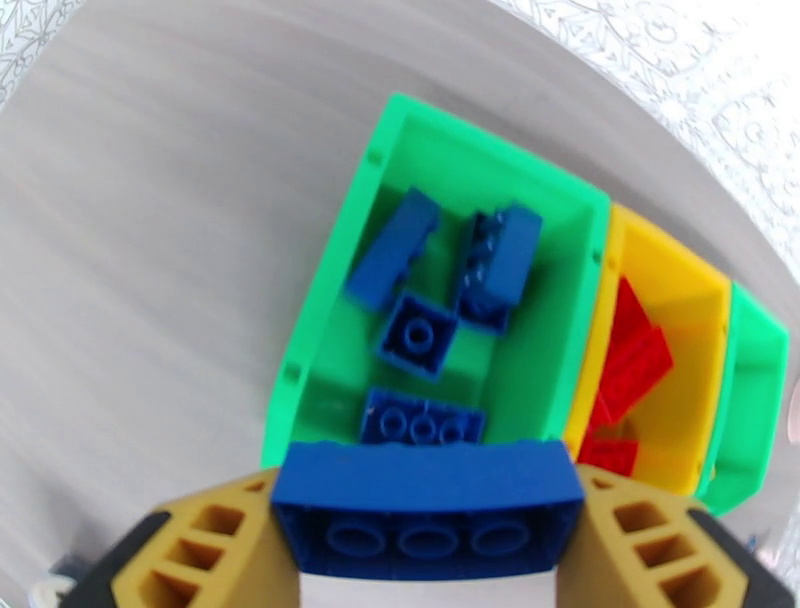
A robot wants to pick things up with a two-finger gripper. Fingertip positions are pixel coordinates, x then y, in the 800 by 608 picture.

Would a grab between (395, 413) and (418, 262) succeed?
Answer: Yes

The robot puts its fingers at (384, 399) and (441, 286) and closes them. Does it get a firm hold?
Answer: No

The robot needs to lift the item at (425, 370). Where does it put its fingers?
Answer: [[403, 259], [411, 414]]

